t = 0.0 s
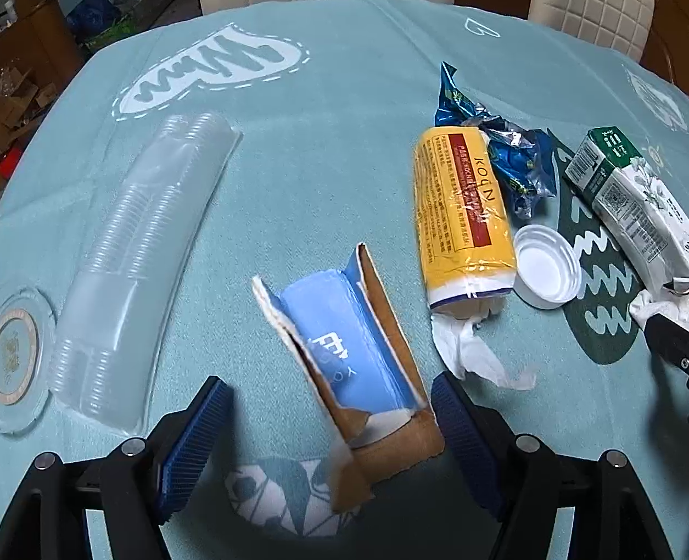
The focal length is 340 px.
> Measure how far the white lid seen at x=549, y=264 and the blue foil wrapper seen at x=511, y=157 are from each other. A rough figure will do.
57 mm
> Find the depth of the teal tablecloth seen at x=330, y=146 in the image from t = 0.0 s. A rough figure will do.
176 mm
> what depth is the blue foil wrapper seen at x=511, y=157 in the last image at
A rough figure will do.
148 mm
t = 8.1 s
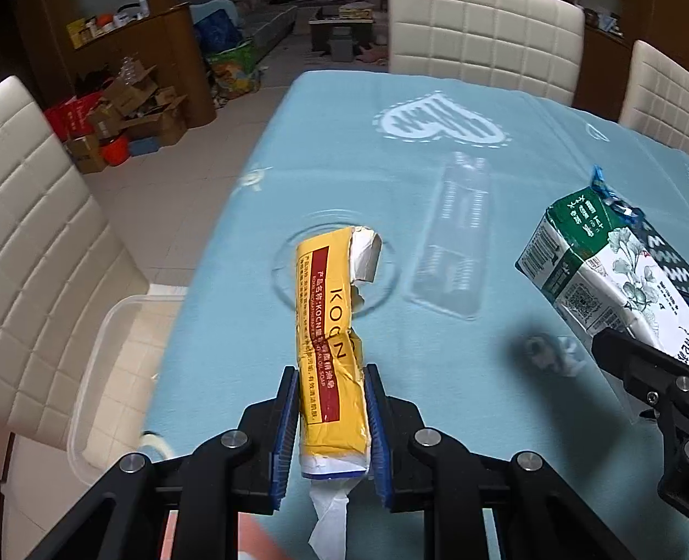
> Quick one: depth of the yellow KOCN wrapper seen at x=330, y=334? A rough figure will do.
103 mm
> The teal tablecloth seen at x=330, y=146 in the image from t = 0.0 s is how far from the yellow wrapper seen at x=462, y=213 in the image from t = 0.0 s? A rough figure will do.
91 mm
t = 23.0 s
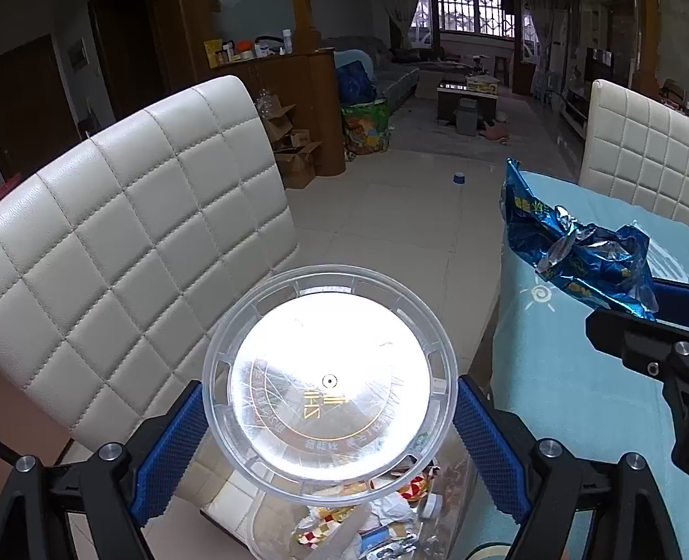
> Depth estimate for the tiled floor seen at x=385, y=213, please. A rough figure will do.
1851 mm
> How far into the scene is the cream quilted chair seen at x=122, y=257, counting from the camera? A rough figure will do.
260 mm
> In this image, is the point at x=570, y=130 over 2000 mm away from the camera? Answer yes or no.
yes
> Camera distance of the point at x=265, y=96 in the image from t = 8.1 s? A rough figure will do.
2180 mm
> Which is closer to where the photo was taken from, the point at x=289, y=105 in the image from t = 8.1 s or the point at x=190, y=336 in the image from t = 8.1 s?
the point at x=190, y=336 in the image from t = 8.1 s
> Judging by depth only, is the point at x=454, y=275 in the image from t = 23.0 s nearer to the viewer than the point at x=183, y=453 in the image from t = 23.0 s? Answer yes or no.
no
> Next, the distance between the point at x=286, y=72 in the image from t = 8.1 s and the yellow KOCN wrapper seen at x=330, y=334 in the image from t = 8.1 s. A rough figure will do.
3057 mm
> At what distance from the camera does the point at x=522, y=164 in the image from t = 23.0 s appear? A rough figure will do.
2325 mm
